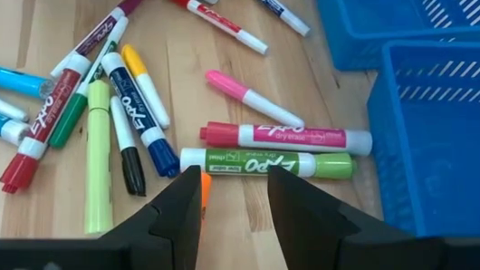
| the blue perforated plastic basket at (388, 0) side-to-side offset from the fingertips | 16cm right |
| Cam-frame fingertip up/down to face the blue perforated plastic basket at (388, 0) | up |
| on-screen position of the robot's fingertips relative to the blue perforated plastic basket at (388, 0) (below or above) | below |
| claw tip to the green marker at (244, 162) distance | 10cm |
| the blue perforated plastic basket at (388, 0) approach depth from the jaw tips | 20cm |
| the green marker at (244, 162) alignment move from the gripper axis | 1cm right, then 4cm down |
